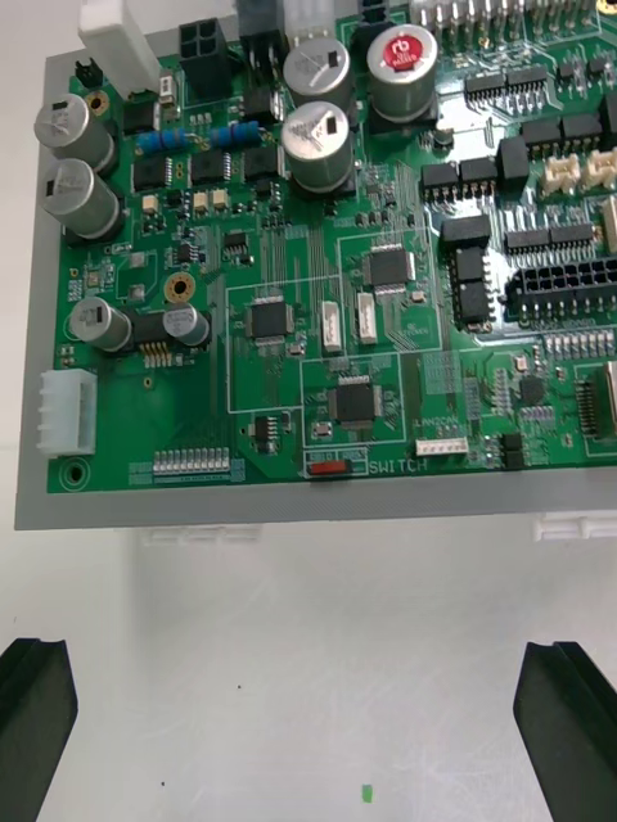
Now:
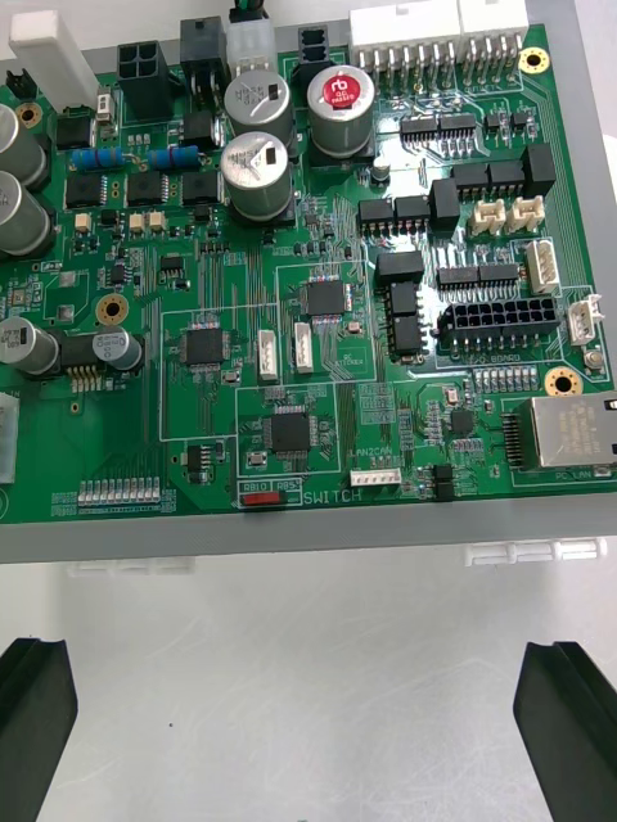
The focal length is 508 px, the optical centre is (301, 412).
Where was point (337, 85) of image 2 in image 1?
[398, 46]
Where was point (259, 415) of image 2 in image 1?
[323, 386]
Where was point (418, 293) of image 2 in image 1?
[485, 258]
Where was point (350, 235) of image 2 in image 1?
[412, 203]
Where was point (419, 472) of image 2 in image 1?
[487, 441]
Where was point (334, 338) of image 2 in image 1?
[398, 308]
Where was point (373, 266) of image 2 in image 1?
[437, 233]
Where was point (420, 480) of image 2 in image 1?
[488, 450]
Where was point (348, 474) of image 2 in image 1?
[414, 444]
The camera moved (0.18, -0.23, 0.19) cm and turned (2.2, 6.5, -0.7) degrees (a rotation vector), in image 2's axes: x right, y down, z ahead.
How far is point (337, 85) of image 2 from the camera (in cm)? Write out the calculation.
Match in image 1: (398, 46)
Lens distortion: too large to triangulate
Estimated depth ≈ 13.1 cm
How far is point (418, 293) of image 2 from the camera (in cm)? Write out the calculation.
Match in image 1: (485, 258)
Lens distortion: small
Corrected for the turn = (485, 258) rotated by (-2.2, -6.5, 0.7) degrees = (422, 286)
Parallax in y = 286 - 293 = -7 px, too small to triangulate
Estimated depth ≈ 13.3 cm
